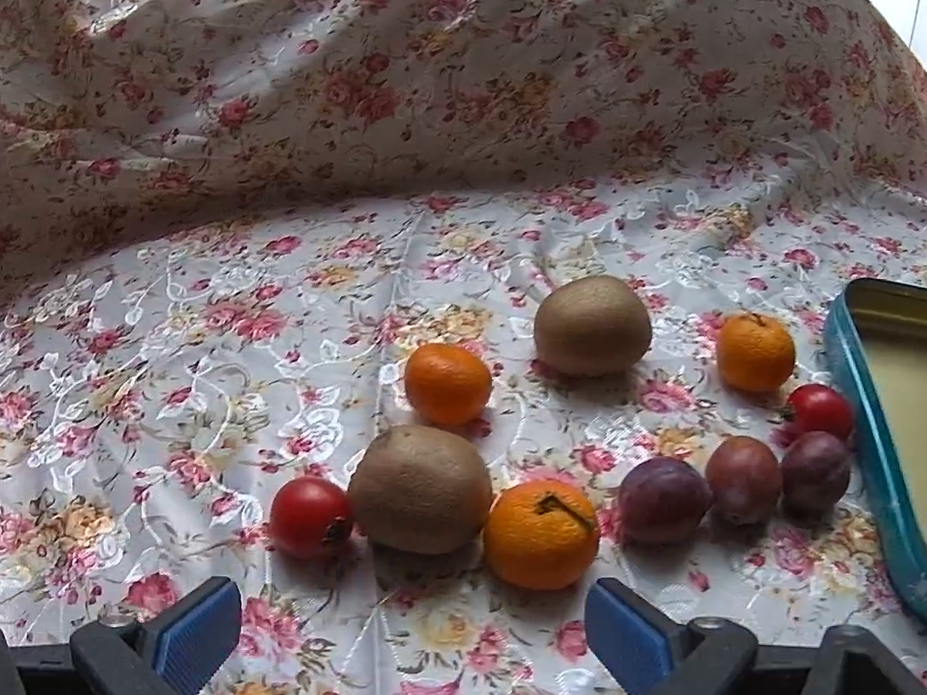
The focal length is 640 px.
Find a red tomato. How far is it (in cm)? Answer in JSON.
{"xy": [308, 515], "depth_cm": 23.8}
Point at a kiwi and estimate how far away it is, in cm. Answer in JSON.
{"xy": [421, 481], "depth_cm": 22.8}
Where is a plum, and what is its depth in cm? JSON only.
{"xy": [663, 496], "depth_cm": 23.0}
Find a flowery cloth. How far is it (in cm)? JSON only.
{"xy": [100, 236], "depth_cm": 45.5}
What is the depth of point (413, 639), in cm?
22.9
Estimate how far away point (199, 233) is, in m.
0.432
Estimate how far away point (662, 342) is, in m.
0.324
